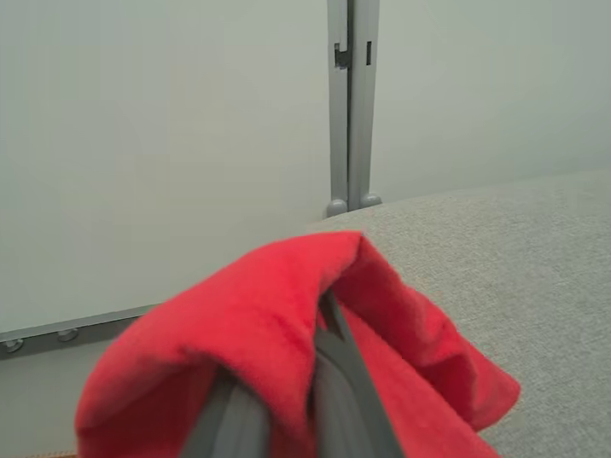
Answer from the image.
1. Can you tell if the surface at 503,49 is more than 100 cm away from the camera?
nope
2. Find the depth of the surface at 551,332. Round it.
29 cm
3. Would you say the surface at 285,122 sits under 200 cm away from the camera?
yep
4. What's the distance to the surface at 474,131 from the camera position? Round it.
79 cm
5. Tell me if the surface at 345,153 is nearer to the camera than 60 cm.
nope
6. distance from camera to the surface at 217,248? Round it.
76 cm
